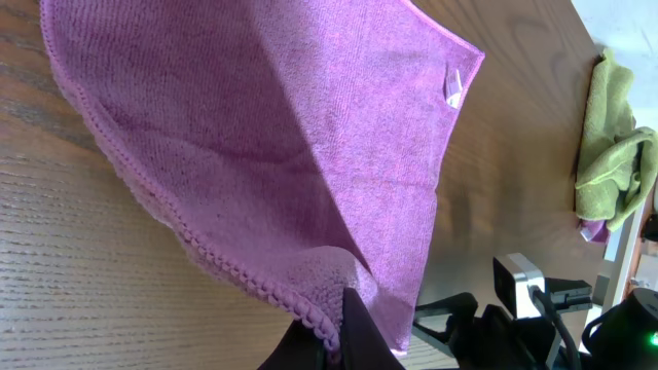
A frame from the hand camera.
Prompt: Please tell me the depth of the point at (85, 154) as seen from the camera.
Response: Approx. 15.5 cm.

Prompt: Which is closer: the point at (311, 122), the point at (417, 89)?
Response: The point at (311, 122).

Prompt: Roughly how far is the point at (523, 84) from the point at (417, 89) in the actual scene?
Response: Approx. 21.5 cm.

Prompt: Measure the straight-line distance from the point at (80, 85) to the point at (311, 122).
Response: Approx. 12.5 cm.

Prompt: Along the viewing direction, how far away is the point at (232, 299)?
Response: Approx. 21.4 cm.

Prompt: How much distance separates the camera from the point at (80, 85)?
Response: Approx. 14.7 cm.

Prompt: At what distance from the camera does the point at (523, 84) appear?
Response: Approx. 41.2 cm.

